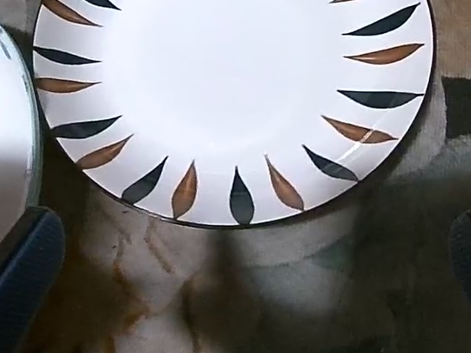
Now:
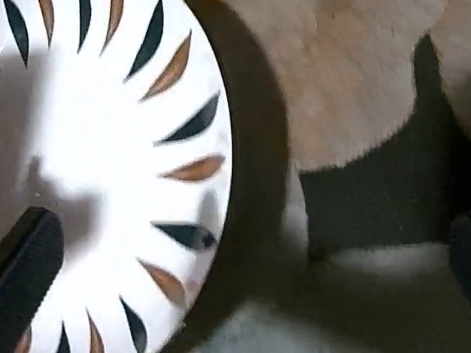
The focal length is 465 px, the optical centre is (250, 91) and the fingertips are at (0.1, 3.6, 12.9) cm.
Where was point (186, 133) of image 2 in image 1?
[375, 30]
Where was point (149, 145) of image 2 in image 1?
[337, 34]
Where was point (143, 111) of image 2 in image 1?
[333, 9]
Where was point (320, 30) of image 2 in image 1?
out of view
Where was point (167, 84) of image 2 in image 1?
out of view
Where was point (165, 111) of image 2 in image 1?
[355, 13]
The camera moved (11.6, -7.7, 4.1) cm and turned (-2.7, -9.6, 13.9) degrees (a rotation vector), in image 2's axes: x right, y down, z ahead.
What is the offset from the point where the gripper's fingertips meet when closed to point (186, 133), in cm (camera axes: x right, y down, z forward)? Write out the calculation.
Match in image 1: (375, 30)
Lens distortion: small
Corrected for the turn = (375, 30) rotated by (2.7, 9.6, -13.9) degrees = (441, -37)
Parallax in x = 441 - 186 = 255 px
Pixels from centre = 441 - 250 = 191 px
Depth = (focal length * move right - pixels from centre * move ahead) / parallax = (465 * 11.6 - 191 * 4.1) / 255 = (5394 - 783.1) / 255 = 4610.9 / 255 = 18.1 cm
Right of the camera = (x - centre x) * depth / focal length = (186 - 250) * 18.1 / 465 = -2.5 cm
Down from the camera = (y - centre y) * depth / focal length = (133 - 91) * 18.1 / 465 = 1.6 cm
Offset = (right, down, depth) - fingertips = (-2.5, 1.6, 18.1) - (0.1, 3.6, 12.9) = (-2.6, -2.0, 5.2) cm
Would the fingertips close on that exact spot? no
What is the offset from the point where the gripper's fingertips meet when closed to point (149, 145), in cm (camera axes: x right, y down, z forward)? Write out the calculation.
Match in image 1: (337, 34)
Lens distortion: small
Corrected for the turn = (337, 34) rotated by (2.7, 9.6, -13.9) degrees = (401, -21)
Parallax in x = 401 - 149 = 252 px
Pixels from centre = 401 - 250 = 151 px
Depth = (focal length * move right - pixels from centre * move ahead) / parallax = (465 * 11.6 - 151 * 4.1) / 252 = (5394 - 619.1) / 252 = 4774.9 / 252 = 18.9 cm
Right of the camera = (x - centre x) * depth / focal length = (149 - 250) * 18.9 / 465 = -4.1 cm
Down from the camera = (y - centre y) * depth / focal length = (145 - 91) * 18.9 / 465 = 2.2 cm
Offset = (right, down, depth) - fingertips = (-4.1, 2.2, 18.9) - (0.1, 3.6, 12.9) = (-4.2, -1.4, 6.0) cm
Would the fingertips close on that exact spot? no
